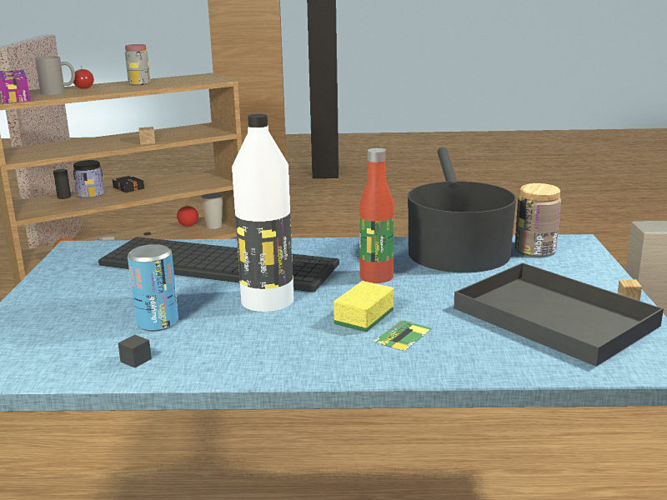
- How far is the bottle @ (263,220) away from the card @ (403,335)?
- roughly 0.28 metres
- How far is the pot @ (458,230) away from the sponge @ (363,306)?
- roughly 0.28 metres
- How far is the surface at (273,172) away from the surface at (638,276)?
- roughly 1.45 metres
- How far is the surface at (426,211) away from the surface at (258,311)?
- roughly 0.36 metres
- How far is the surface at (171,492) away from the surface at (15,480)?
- roughly 0.41 metres
